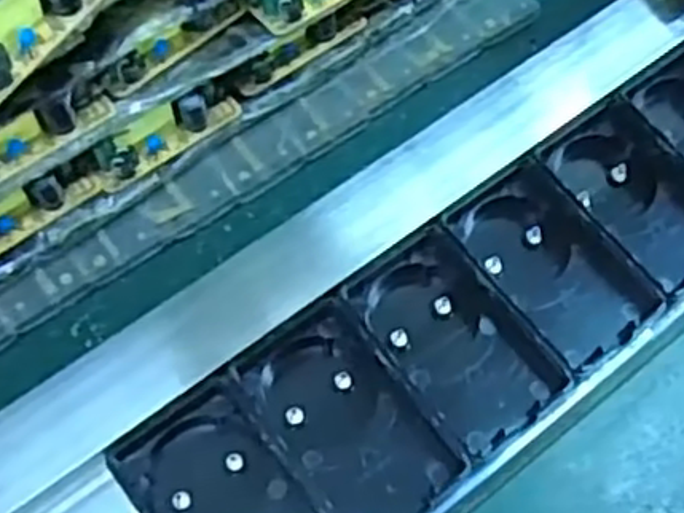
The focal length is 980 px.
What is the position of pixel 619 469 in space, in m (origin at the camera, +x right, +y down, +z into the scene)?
(0.106, 0.082, 0.369)

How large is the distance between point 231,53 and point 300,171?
58 mm

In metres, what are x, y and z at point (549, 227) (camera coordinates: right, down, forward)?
(0.073, -0.010, 0.340)

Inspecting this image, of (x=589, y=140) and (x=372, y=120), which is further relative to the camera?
(x=372, y=120)

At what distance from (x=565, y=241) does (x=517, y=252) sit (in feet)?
0.056

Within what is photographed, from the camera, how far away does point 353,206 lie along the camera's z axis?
35.2 cm

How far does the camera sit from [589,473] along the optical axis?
0.370 meters

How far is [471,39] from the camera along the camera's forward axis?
441mm

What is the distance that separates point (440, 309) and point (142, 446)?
106 mm

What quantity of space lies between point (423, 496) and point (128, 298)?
0.161m

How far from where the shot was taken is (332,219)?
350 mm

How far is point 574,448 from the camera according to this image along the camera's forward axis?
0.374 metres

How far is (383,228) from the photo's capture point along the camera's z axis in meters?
0.353

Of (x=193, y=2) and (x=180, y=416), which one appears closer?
(x=180, y=416)

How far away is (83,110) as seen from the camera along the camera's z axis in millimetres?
374

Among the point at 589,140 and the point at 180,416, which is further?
the point at 589,140

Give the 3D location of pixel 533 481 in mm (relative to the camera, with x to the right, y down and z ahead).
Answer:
(73, 86, 371)

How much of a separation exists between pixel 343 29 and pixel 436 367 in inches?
6.62

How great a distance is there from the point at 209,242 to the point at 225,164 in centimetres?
3.3

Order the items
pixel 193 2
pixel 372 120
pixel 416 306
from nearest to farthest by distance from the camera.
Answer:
pixel 416 306
pixel 193 2
pixel 372 120

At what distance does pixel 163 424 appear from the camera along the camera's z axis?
1.003 ft

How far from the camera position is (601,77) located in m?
0.358

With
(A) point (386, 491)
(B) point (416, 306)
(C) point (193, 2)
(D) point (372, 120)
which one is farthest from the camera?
(D) point (372, 120)
